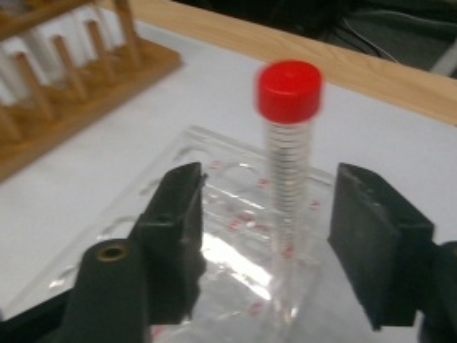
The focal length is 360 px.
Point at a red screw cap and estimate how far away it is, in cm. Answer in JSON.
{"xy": [290, 78], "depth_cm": 10.9}
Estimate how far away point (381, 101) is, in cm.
29.9
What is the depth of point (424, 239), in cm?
6.9
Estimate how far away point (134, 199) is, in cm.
24.8
